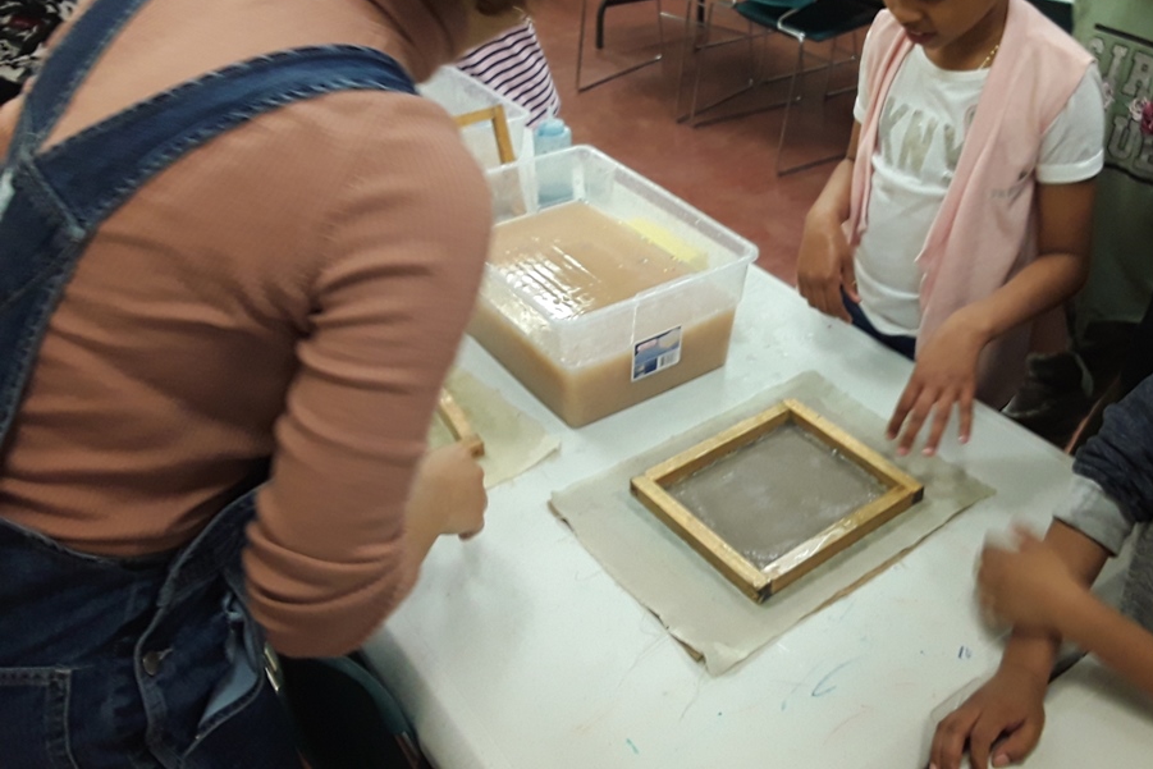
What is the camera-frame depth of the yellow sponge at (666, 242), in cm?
129.0
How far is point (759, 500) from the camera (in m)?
0.959
